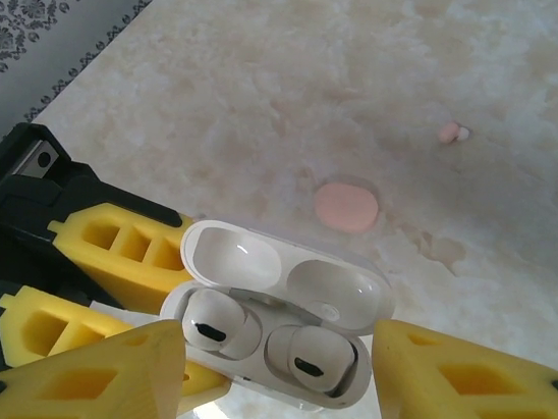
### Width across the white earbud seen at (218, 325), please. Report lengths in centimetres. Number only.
1.4

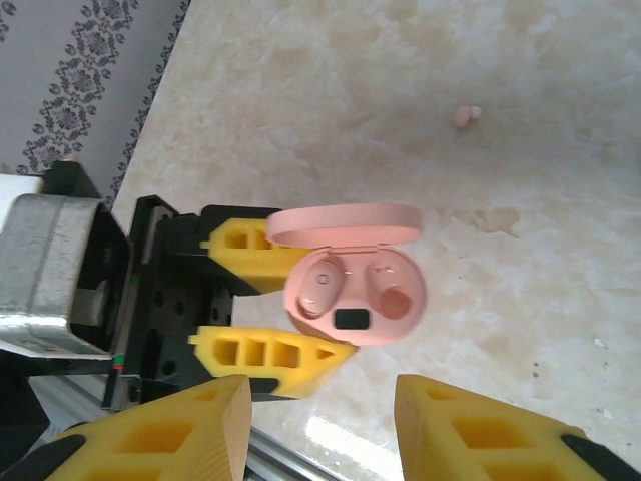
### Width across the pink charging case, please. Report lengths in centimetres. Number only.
5.6

